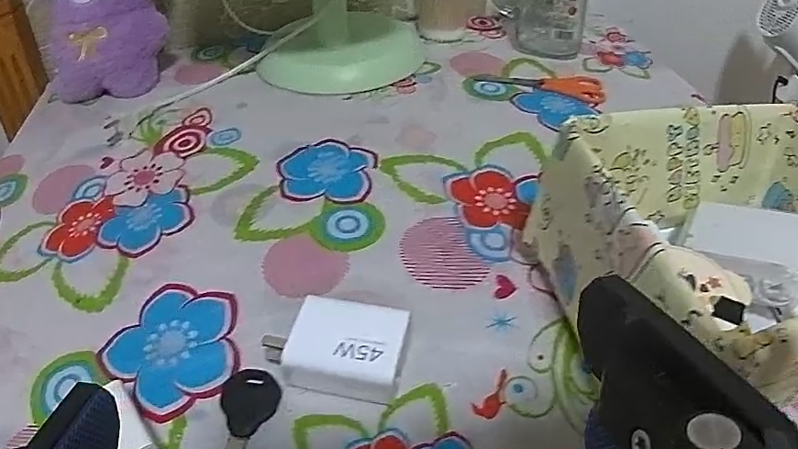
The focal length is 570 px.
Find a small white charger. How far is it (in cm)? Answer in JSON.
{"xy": [344, 350], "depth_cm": 26.6}
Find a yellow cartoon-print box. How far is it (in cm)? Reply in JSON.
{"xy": [604, 193], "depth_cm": 23.1}
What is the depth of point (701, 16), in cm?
68.8
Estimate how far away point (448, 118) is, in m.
0.466
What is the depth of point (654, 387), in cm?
6.7
